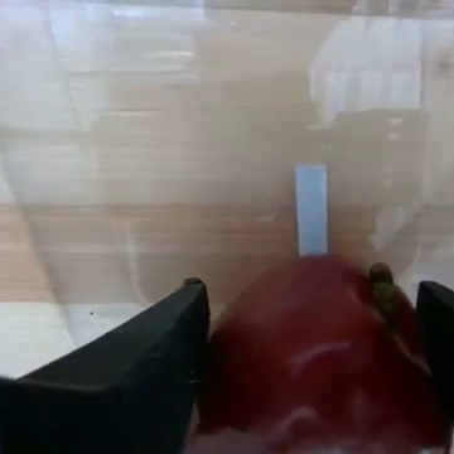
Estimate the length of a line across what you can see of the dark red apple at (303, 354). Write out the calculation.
True span ≈ 4.9 cm
Edges: (211, 354), (420, 354)
Span in pixels = 420 - 211 = 209 px
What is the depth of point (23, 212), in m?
0.12
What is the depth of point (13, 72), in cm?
10.7
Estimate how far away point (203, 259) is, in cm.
13.3
